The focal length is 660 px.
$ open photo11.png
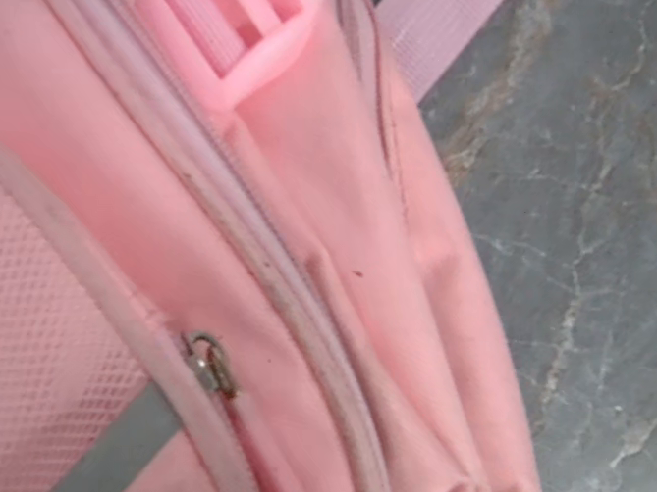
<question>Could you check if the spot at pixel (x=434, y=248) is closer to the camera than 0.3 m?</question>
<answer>Yes</answer>
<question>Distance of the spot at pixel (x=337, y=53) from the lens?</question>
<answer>0.14 m</answer>
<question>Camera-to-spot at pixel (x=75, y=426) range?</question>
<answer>0.11 m</answer>
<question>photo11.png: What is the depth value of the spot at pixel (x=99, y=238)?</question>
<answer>0.12 m</answer>
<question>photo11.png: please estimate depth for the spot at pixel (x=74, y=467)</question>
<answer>0.11 m</answer>
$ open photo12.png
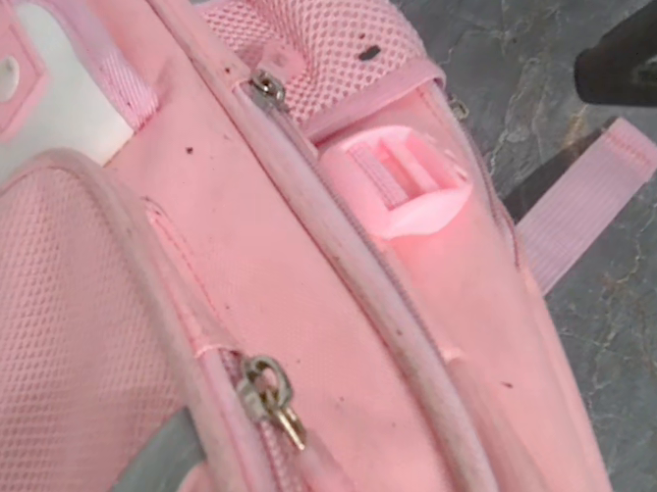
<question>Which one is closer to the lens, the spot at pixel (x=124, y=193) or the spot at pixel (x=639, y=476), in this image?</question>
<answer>The spot at pixel (x=124, y=193)</answer>
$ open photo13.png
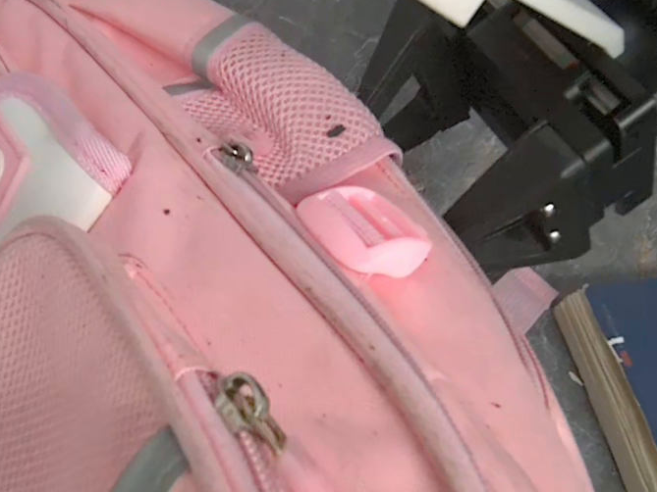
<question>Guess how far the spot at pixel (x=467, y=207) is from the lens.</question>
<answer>0.25 m</answer>
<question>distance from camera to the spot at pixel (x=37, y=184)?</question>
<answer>0.19 m</answer>
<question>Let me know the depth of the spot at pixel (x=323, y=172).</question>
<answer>0.19 m</answer>
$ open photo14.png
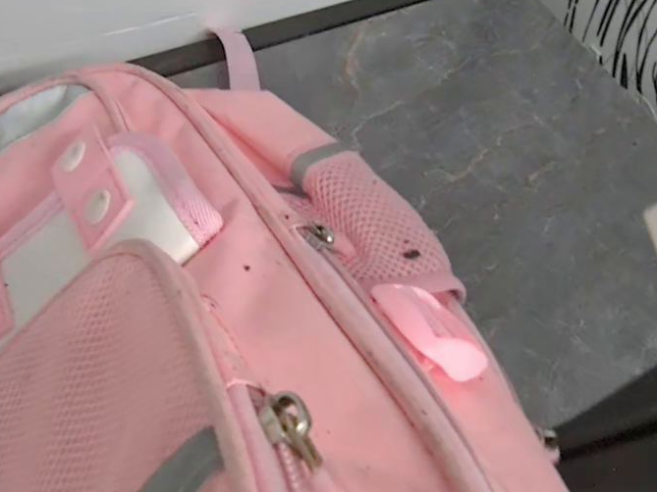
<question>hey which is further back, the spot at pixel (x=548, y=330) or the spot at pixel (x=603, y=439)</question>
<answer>The spot at pixel (x=548, y=330)</answer>
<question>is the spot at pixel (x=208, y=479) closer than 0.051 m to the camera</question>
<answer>No</answer>
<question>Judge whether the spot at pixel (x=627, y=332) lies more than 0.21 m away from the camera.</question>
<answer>Yes</answer>
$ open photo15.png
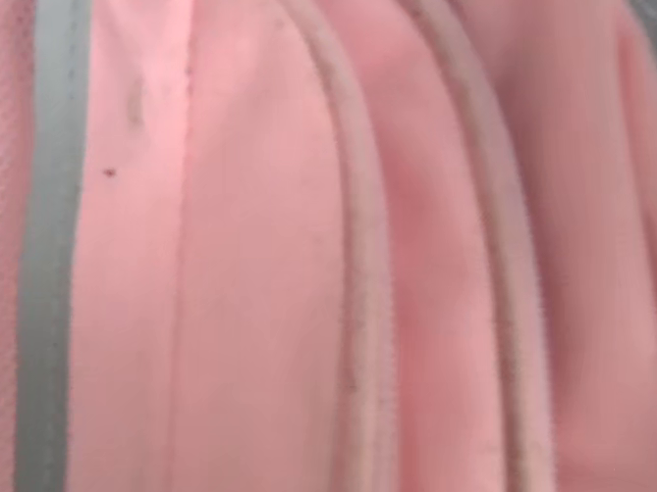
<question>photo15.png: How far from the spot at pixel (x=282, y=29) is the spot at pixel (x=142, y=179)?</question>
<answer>0.03 m</answer>
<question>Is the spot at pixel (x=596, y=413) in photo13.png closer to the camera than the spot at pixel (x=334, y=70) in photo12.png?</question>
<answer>No</answer>
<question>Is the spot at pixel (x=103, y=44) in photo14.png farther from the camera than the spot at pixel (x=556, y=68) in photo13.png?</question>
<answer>Yes</answer>
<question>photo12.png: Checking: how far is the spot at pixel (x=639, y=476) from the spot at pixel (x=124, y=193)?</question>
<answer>0.22 m</answer>
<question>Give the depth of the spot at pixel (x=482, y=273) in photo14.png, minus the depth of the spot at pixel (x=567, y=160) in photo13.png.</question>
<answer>0.23 m</answer>
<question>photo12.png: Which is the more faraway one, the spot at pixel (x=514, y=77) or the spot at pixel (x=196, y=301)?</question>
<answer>The spot at pixel (x=514, y=77)</answer>
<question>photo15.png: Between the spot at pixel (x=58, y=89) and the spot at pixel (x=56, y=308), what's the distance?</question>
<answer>0.03 m</answer>
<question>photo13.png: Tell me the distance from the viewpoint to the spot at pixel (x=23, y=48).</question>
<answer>0.22 m</answer>
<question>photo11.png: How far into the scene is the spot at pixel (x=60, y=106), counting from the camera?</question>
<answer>0.12 m</answer>
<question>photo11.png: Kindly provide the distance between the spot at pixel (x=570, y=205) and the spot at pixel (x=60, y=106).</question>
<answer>0.13 m</answer>
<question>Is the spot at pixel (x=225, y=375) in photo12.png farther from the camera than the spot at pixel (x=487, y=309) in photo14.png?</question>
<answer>No</answer>
